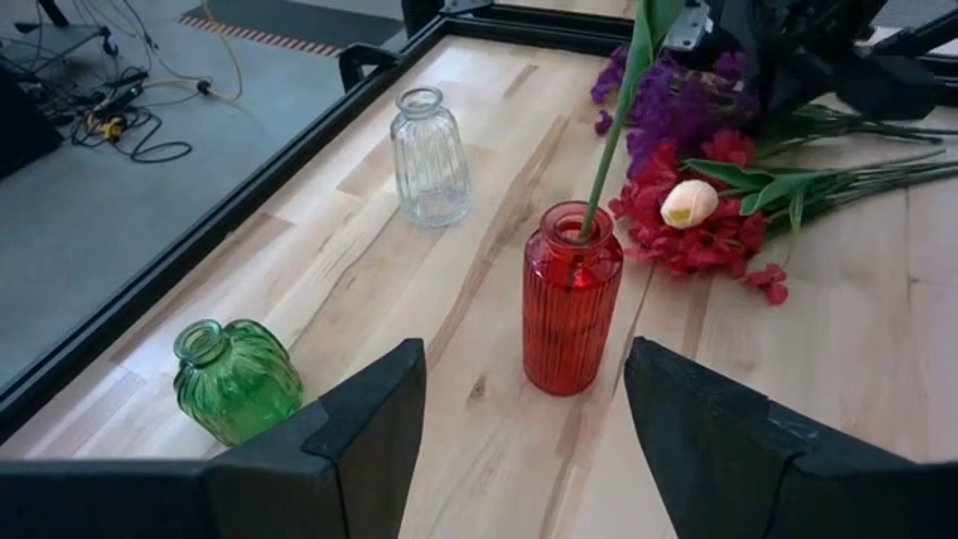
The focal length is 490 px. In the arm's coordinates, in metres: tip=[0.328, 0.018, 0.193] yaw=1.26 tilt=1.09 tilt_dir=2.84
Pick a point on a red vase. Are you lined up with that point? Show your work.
Red vase: pixel (574, 267)
Spot straight below the gripper: below the picture
Gap right in the picture ≈ 0.031 m
Gap up in the picture ≈ 0.102 m
Picture right, in the arm's axes = (cos(yaw), sin(yaw)) = (cos(1.26), sin(1.26)) = (0.306, 0.952)
Picture up, in the arm's axes = (-sin(yaw), cos(yaw)) = (-0.952, 0.306)
Move = gap right * picture right + gap up * picture up = 0.031 * (0.306, 0.952) + 0.102 * (-0.952, 0.306) = (-0.088, 0.061) m
Goal = tip + move = (0.328, 0.018) + (-0.088, 0.061) = (0.240, 0.079) m
Length of the move = sqrt((-0.088)^2 + 0.061^2) = 0.107 m
Lined up (within 0.02 m)? 0.107 >= 0.02, so no
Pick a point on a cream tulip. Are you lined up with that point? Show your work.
Cream tulip: pixel (690, 204)
Spot straight below the gripper: below the picture
Gap right in the picture ≈ 0.131 m
Gap up in the picture ≈ 0.205 m
Picture right, in the arm's axes = (cos(yaw), sin(yaw)) = (cos(1.26), sin(1.26)) = (0.306, 0.952)
Picture up, in the arm's axes = (-sin(yaw), cos(yaw)) = (-0.952, 0.306)
Move = gap right * picture right + gap up * picture up = 0.131 * (0.306, 0.952) + 0.205 * (-0.952, 0.306) = (-0.155, 0.187) m
Goal = tip + move = (0.328, 0.018) + (-0.155, 0.187) = (0.173, 0.205) m
Length of the move = sqrt((-0.155)^2 + 0.187^2) = 0.243 m
Lined up (within 0.02 m)? 0.243 >= 0.02, so no
